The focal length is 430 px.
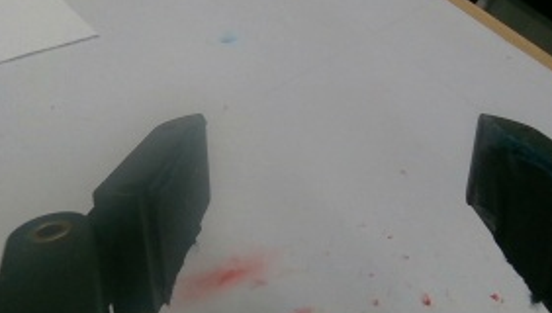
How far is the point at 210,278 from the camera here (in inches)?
6.36

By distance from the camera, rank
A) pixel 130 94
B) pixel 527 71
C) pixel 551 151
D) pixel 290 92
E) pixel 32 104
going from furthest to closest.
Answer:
pixel 527 71, pixel 290 92, pixel 130 94, pixel 32 104, pixel 551 151

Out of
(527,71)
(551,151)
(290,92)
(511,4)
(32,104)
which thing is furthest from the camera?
(511,4)

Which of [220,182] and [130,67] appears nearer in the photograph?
[220,182]

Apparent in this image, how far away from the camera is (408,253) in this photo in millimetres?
196

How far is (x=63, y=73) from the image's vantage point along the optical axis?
0.202 m

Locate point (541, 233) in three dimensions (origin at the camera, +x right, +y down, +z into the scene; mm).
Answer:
(47, 14, 73)

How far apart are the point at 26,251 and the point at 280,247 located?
12.2cm

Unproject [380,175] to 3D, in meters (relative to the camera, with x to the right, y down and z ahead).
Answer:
(0.056, 0.010, 0.224)

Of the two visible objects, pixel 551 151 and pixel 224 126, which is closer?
pixel 551 151

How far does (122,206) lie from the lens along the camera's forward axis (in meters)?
0.070

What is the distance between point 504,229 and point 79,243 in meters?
0.077

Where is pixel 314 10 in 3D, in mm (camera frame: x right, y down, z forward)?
(29, -110, 314)

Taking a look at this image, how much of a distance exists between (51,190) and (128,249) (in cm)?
10.9

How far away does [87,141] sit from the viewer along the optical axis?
0.183 m

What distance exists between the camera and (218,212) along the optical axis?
18.0 cm

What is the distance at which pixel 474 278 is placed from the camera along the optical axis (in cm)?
19.9

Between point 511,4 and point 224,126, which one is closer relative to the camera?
point 224,126

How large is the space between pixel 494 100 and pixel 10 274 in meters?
0.330

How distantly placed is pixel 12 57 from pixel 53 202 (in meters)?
0.082

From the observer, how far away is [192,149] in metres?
0.088

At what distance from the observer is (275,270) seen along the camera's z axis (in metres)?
0.171
